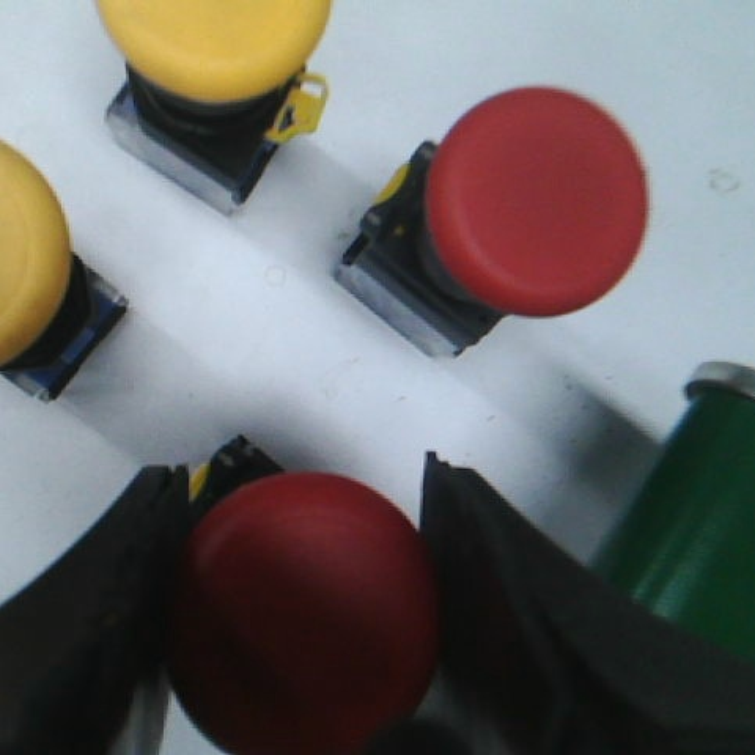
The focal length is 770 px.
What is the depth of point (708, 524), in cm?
13.6
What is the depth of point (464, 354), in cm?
20.3
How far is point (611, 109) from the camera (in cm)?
21.6
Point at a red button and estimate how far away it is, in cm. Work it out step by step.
Pixel: (537, 181)
Edges: (457, 123), (616, 282)
Size in pixels = sqrt((616 - 457)^2 + (282 - 123)^2) = 225 px
Actual size ≈ 3.8 cm
Distance from the camera = focal length * actual size / size in pixels = 770 * 3.8 / 225 = 13.0 cm
